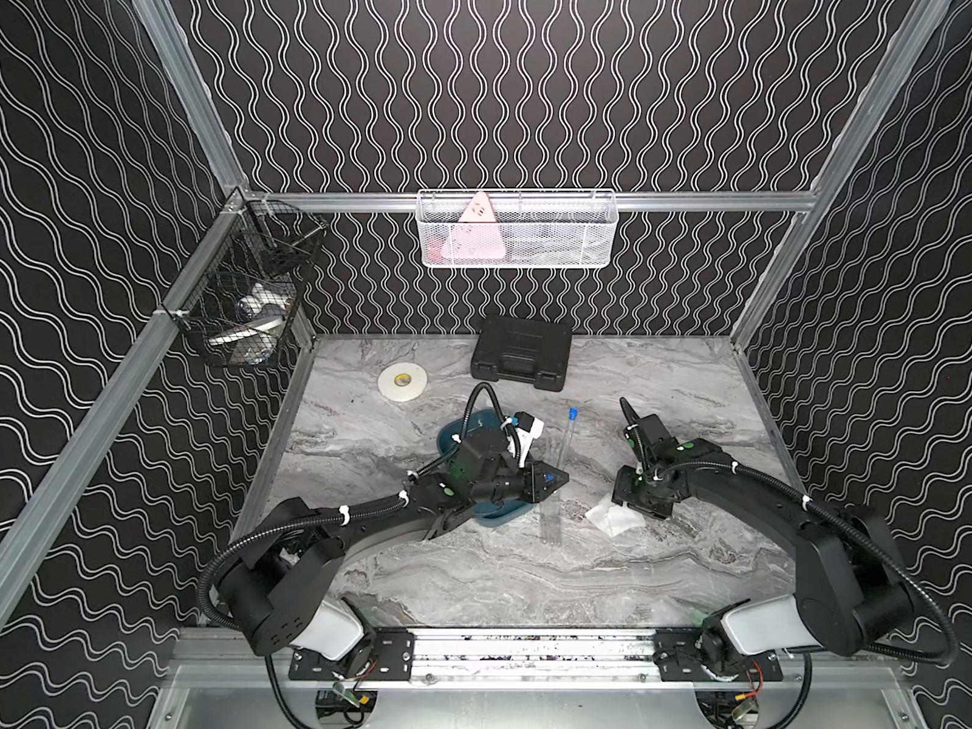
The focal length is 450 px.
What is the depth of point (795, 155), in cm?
90.3
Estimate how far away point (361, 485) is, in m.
0.966
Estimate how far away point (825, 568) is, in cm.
43.6
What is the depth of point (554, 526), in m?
0.902
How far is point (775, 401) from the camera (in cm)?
111.3
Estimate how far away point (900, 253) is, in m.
0.755
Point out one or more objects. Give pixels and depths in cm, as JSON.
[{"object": "white tape roll", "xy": [400, 381], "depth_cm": 113.8}, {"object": "black plastic tool case", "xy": [533, 353], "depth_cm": 114.0}, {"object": "pink triangular card", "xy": [476, 236], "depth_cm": 88.0}, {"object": "white wire basket", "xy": [460, 228], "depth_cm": 91.3}]
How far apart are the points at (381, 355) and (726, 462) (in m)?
0.868
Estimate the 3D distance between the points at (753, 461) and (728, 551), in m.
0.232
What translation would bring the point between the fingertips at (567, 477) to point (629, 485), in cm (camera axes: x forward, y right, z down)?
1.4, 11.4, 1.6
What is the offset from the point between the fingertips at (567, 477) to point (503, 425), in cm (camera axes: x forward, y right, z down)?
-5.1, -11.3, -9.7
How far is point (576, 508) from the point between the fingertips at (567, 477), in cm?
16.2
